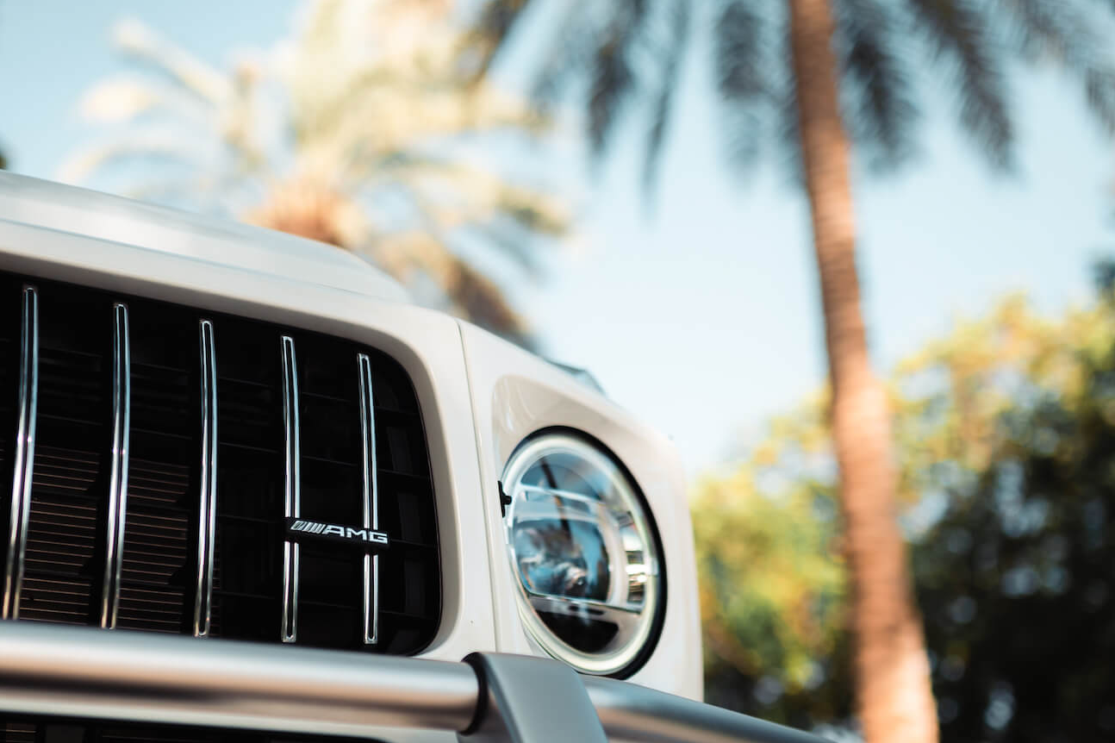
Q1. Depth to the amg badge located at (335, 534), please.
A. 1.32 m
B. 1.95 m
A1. A

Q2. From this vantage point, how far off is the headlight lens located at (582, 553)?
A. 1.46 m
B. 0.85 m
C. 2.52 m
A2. A

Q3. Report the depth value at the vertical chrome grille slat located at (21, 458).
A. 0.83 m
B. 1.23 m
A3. B

